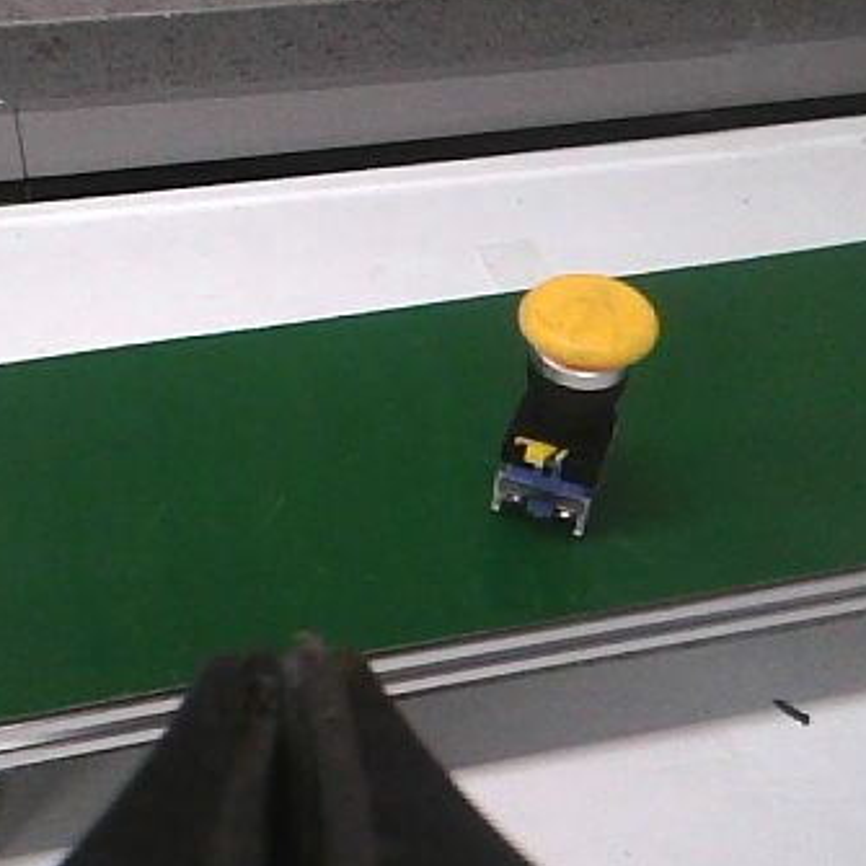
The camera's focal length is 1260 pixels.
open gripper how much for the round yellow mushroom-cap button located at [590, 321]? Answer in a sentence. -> The round yellow mushroom-cap button located at [590, 321] has a width of 3.7 cm.
